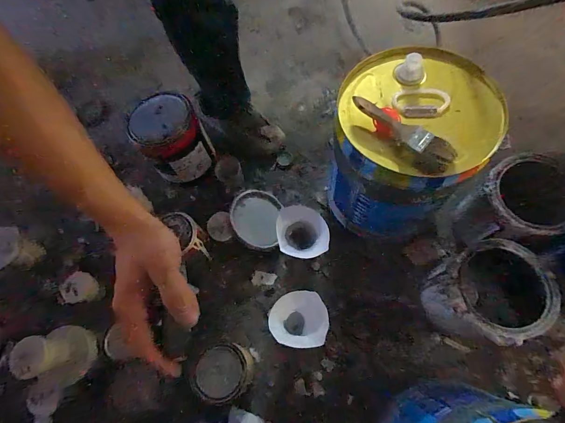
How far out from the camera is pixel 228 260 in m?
0.757

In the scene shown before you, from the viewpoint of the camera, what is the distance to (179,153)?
729mm

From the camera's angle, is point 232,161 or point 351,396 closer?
point 351,396

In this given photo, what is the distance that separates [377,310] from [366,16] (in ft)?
3.132

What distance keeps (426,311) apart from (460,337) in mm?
75

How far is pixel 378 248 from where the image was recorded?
2.504 feet

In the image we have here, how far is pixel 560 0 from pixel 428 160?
0.801 metres

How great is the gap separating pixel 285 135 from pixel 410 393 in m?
0.658

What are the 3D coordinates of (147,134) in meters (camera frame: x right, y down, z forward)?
(-0.303, -0.172, 0.717)

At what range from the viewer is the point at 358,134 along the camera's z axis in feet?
1.642

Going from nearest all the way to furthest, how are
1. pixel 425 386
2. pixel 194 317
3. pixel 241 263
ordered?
pixel 194 317, pixel 425 386, pixel 241 263

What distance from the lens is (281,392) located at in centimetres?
65.5

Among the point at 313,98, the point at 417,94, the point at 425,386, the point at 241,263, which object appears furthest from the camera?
the point at 313,98

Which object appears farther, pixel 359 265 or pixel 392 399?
pixel 359 265

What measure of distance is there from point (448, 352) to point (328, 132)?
1.934ft

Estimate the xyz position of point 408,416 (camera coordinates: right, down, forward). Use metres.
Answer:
(0.241, 0.392, 0.612)

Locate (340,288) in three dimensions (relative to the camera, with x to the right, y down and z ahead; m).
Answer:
(0.136, 0.180, 0.751)

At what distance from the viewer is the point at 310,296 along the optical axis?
2.082ft

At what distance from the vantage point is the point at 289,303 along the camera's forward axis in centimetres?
64.2

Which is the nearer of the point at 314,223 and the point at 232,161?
the point at 314,223

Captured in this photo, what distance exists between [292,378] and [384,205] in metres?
0.440

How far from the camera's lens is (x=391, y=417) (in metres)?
0.621

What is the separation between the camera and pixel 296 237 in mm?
698
